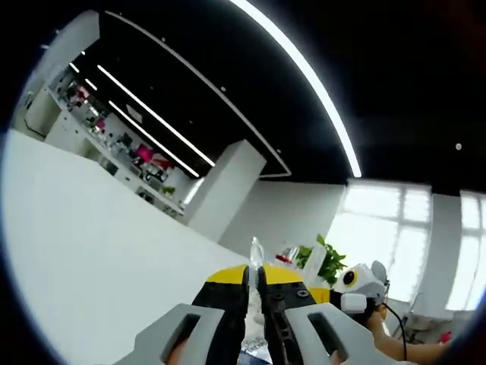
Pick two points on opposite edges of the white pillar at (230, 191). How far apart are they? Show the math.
True size ≈ 86.4 cm
Edge pixels: (207, 177), (244, 200)
Size in the image = √((244 - 207)² + (200 - 177)²) = 44 px
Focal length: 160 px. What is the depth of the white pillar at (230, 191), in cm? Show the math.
Depth = focal length × true size / size in the image = 160 × 86.4 / 44 = 314.2 cm
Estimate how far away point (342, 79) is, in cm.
130.8
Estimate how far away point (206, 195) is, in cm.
274.5
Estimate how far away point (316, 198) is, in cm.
276.2
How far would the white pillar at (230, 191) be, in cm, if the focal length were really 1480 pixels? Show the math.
Depth = focal length × true size / size in the image = 1480 × 86.4 / 44 = 2906.2 cm
